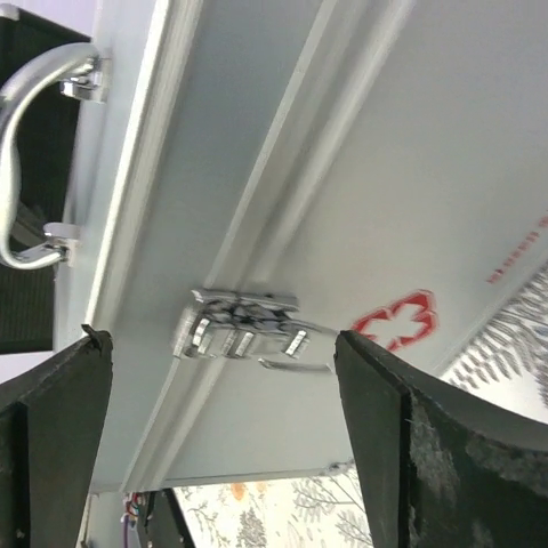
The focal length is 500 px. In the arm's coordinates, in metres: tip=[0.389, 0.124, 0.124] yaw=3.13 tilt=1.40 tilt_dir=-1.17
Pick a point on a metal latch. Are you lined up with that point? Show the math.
Metal latch: at (240, 325)
Where the gripper would land, going straight down: (228, 340)
Error right in the picture ≈ 0.001 m
Error up in the picture ≈ 0.004 m
Picture right, in the arm's axes = (cos(yaw), sin(yaw)) = (cos(3.13), sin(3.13)) = (-1.000, 0.012)
Picture up, in the arm's axes = (-sin(yaw), cos(yaw)) = (-0.012, -1.000)
Move = error right * picture right + error up * picture up = 0.001 * (-1.000, 0.012) + 0.004 * (-0.012, -1.000) = (-0.001, -0.004) m
Goal = tip + move = (0.389, 0.124) + (-0.001, -0.004) = (0.388, 0.120) m
Distance to move = sqrt((-0.001)^2 + (-0.004)^2) = 0.004 m
Lined up (within 0.02 m)? 0.004 < 0.02, so yes
